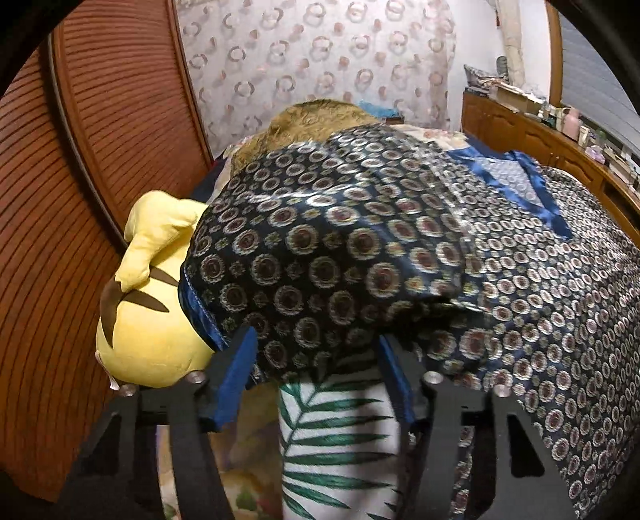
sensor-to-leaf-print sheet distance (inches) = 3.8
the spot at (319,61) distance from viewpoint (inches) = 53.8
can see the yellow plush toy = 1
